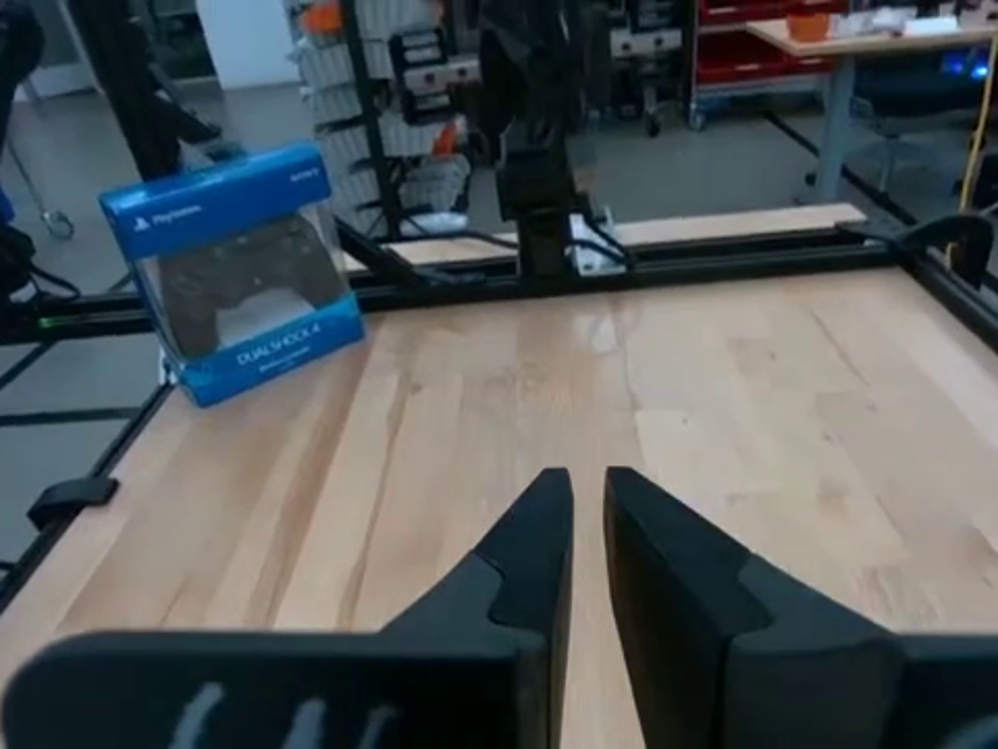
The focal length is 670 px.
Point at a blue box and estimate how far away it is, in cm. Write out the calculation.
Pixel: (221, 227)
Opposite edges: (205, 168), (292, 366)
Span in the image = √((292 − 205)² + (366 − 168)²) = 216 px
Real span ≈ 18.5 cm
Distance from the camera = focal length × real span / span in the image = 670 × 18.5 / 216 = 57.4 cm
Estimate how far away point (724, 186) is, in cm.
316.8
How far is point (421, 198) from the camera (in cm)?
280.5
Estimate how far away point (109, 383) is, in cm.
230.5
